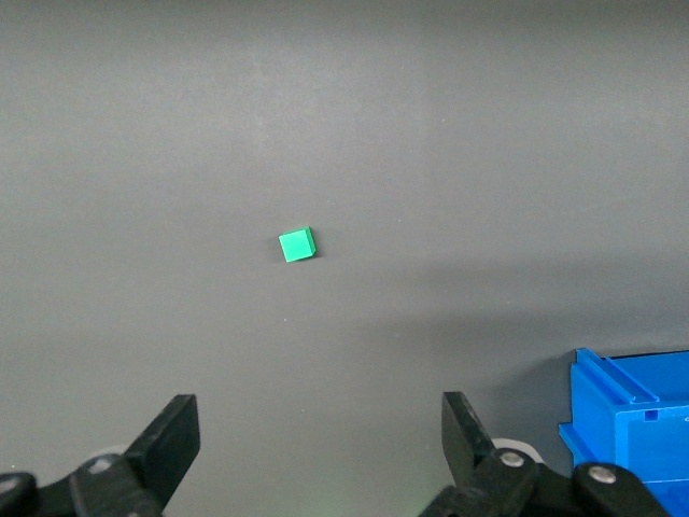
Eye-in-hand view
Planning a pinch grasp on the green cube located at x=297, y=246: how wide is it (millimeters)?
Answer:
The green cube located at x=297, y=246 has a width of 44 millimeters.
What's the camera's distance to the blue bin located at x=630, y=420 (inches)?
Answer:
Measured from the camera, the blue bin located at x=630, y=420 is 17.5 inches away.
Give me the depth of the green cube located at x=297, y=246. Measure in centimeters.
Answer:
In this image, the depth of the green cube located at x=297, y=246 is roughly 53.3 centimeters.
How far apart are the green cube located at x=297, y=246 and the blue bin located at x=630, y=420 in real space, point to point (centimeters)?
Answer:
The green cube located at x=297, y=246 and the blue bin located at x=630, y=420 sit about 42.4 centimeters from each other.
